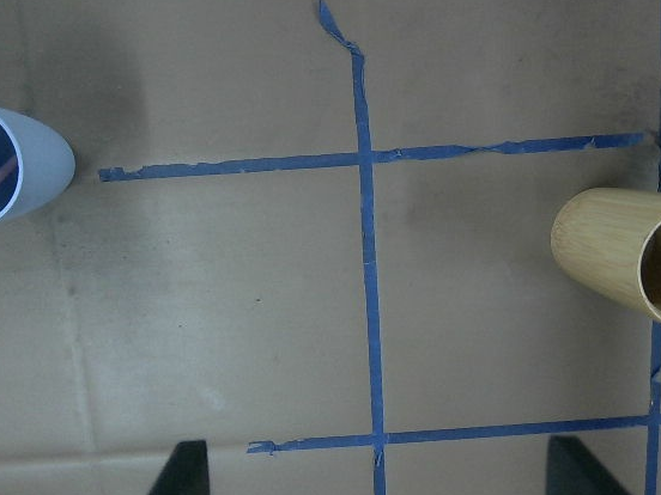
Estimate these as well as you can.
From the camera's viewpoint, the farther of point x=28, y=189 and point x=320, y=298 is point x=320, y=298.
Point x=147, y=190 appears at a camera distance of 0.44 m.
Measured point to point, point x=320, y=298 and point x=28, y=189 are 0.22 m apart.
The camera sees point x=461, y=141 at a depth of 0.43 m.
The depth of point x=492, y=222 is 0.44 m.
